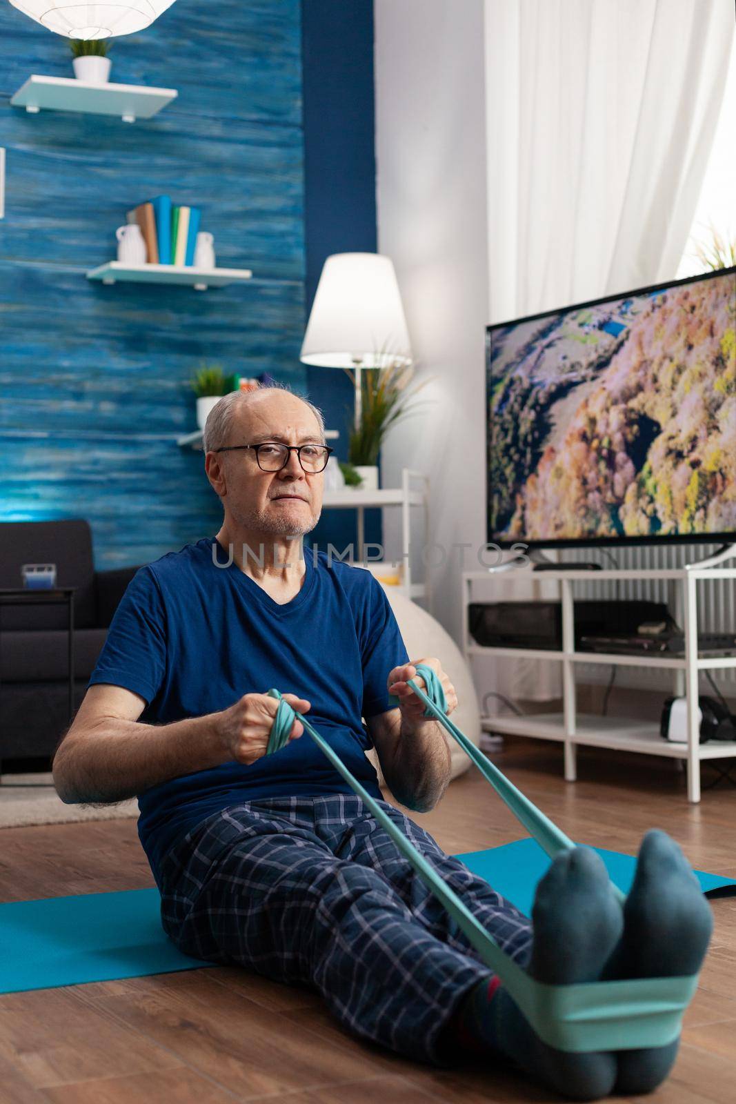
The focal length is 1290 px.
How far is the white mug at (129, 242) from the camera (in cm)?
495.3
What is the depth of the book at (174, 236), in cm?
504.3
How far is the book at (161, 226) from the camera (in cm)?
500.8
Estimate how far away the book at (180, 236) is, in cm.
504.3
